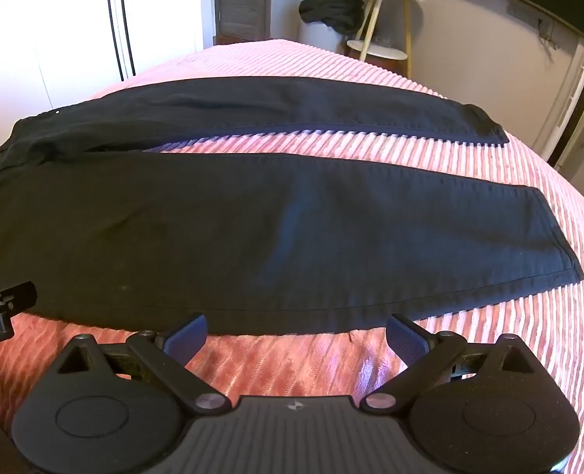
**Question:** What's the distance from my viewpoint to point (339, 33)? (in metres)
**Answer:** 1.817 metres

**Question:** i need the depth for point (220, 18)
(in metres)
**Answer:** 2.941 metres

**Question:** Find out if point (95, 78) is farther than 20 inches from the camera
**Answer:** Yes

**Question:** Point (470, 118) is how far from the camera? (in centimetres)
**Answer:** 50.9 centimetres

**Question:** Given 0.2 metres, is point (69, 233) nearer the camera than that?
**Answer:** No

